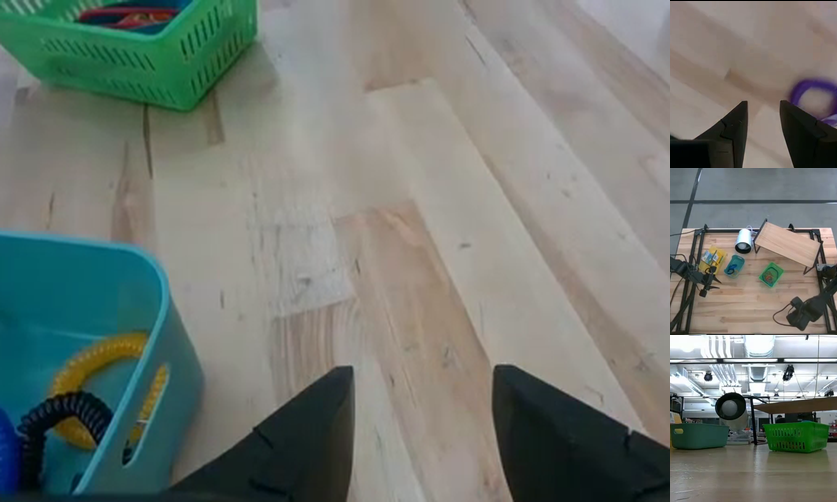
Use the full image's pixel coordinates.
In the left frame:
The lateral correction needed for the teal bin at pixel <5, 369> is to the left.
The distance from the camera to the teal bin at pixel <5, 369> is 0.223 m.
